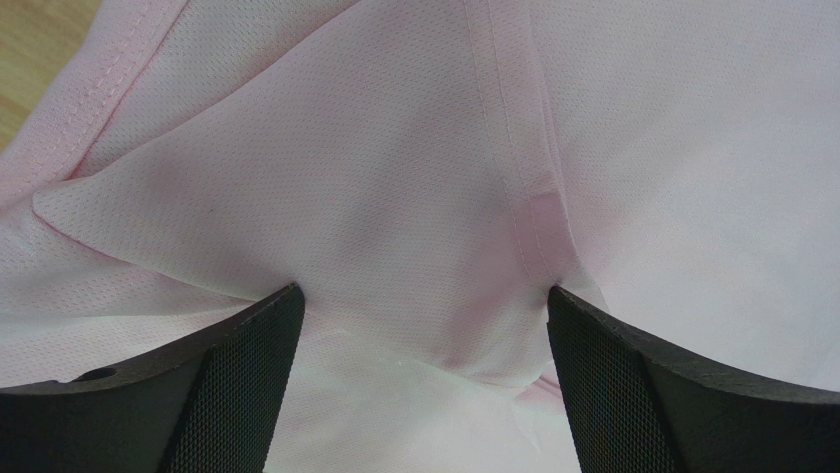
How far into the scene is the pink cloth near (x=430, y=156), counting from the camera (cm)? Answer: 13.7 cm or so.
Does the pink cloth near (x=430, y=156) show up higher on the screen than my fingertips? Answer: Yes.
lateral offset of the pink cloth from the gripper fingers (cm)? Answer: Best guess: 0.2 cm to the right.
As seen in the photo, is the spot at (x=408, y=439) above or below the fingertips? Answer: In the photo, the spot at (x=408, y=439) is below the fingertips.
